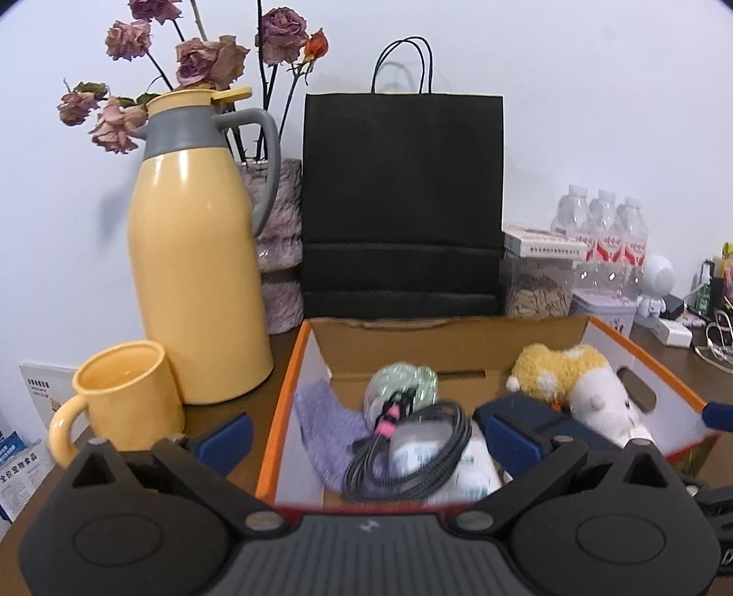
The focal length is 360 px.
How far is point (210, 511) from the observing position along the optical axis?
0.059m

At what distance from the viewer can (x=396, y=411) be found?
25.1cm

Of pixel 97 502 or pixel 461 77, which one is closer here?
pixel 97 502

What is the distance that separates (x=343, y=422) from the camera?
0.298 m

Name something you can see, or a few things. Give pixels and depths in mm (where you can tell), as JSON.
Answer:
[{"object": "purple cloth", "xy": [324, 425], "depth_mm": 270}, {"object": "white packet", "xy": [471, 470], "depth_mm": 189}, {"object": "open cardboard box", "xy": [447, 338], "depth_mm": 366}, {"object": "shiny ball", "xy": [404, 386], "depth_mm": 271}, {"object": "coiled grey cable", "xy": [409, 458]}, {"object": "yellow thermos", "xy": [197, 254], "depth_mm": 296}]

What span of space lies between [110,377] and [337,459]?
0.772 feet

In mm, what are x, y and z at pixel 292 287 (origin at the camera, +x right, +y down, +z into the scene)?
(-103, -15, 494)

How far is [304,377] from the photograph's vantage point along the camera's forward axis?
27.7cm

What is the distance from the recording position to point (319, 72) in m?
0.476

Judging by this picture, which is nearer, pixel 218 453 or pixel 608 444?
pixel 218 453

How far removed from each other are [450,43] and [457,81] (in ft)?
0.231

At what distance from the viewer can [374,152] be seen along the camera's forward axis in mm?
422

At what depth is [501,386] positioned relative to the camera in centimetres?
35.7

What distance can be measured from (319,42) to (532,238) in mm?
319

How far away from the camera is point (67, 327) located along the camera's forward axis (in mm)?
634

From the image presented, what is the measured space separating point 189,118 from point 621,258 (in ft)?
2.093

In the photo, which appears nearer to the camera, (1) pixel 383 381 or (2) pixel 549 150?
(1) pixel 383 381

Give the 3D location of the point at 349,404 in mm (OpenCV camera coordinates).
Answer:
(-16, 103, 334)
